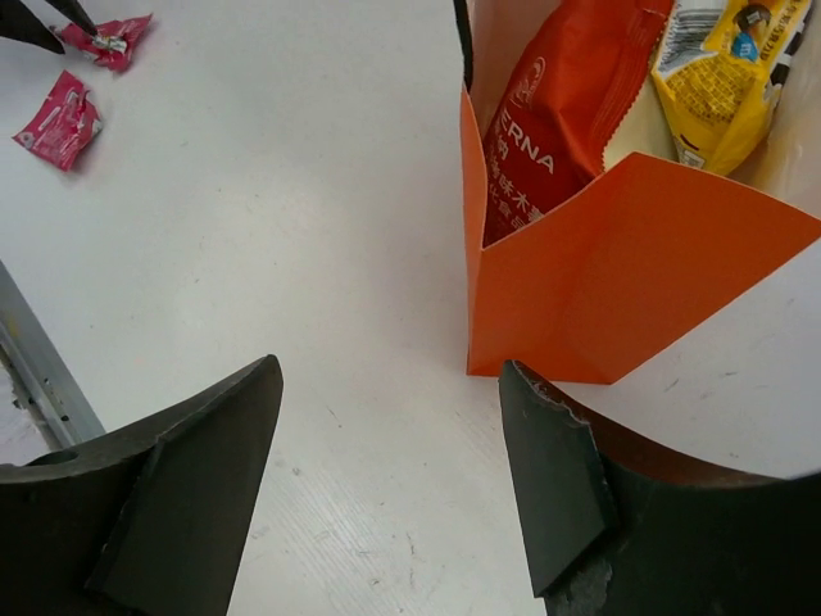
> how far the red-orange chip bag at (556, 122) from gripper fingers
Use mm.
Approx. 117 mm.
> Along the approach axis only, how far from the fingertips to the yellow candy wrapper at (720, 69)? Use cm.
Approx. 11.2 cm.
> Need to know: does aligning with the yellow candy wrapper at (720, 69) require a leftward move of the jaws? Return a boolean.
False
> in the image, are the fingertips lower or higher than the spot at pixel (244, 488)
Higher.
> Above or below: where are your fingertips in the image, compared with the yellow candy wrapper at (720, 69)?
Below.
